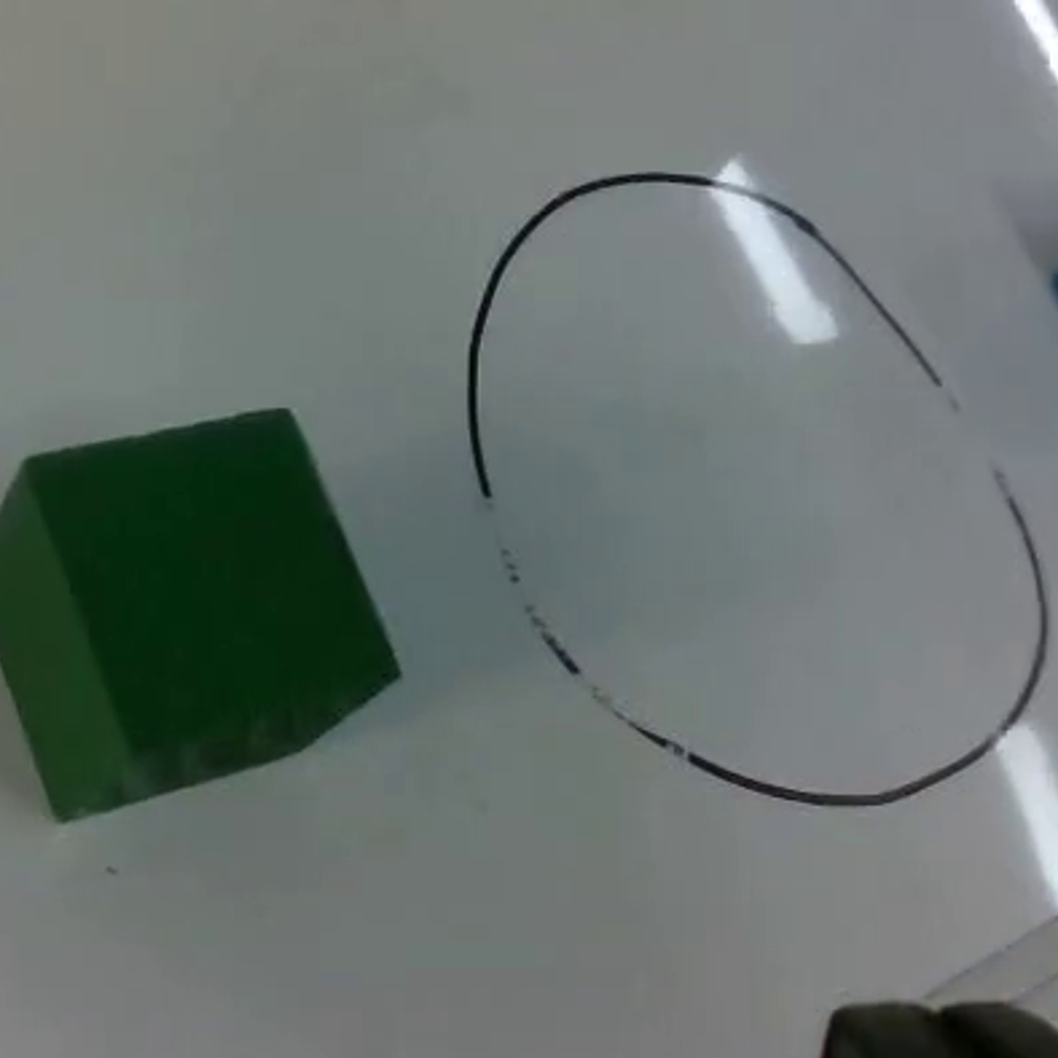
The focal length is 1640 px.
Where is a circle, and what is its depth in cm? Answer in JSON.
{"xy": [809, 524], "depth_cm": 38.3}
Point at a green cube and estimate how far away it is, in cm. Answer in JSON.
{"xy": [165, 578], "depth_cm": 25.8}
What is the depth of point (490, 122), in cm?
39.5
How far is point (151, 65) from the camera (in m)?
0.366
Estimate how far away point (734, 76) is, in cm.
43.1
